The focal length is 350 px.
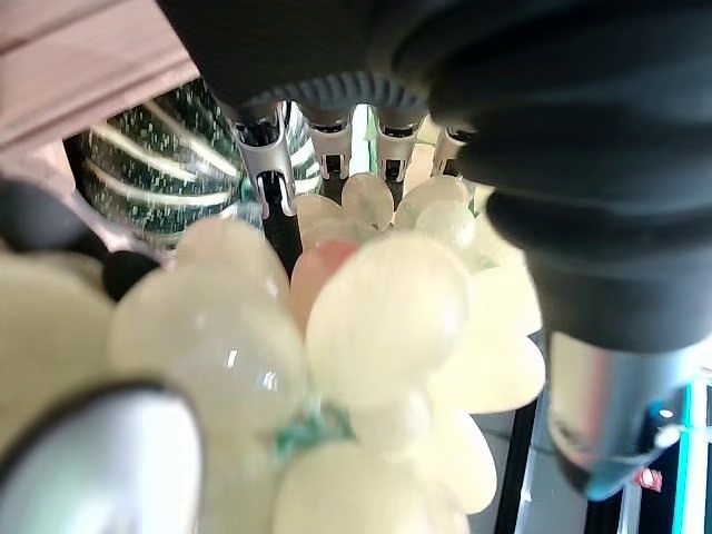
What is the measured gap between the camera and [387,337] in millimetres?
83

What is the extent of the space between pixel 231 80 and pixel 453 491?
0.108 meters

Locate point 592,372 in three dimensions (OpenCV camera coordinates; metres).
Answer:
(0.039, 0.014, 0.059)

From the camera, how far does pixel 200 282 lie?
7.7 cm

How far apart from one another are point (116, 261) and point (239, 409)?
0.146ft

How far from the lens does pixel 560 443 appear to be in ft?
0.244

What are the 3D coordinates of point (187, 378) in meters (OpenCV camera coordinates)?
(-0.036, 0.018, 0.072)

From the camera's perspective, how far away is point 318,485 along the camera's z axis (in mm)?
76

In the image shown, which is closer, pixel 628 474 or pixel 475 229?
pixel 628 474

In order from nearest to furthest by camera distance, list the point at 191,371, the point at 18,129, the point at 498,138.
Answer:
the point at 498,138, the point at 191,371, the point at 18,129

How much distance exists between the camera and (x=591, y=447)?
0.063 metres

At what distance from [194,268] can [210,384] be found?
26 mm

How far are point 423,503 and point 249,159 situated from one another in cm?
11.2

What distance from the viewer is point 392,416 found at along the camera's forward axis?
0.087 meters

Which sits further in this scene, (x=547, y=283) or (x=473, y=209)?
(x=473, y=209)

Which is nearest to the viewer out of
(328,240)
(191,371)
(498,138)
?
(498,138)

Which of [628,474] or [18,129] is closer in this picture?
[628,474]

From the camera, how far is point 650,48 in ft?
0.117

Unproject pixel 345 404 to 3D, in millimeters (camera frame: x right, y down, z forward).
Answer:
(-4, 29, 86)

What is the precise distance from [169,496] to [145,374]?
22 millimetres

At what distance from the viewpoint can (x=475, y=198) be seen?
120mm

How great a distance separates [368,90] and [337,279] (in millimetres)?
42

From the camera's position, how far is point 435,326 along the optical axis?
81 millimetres
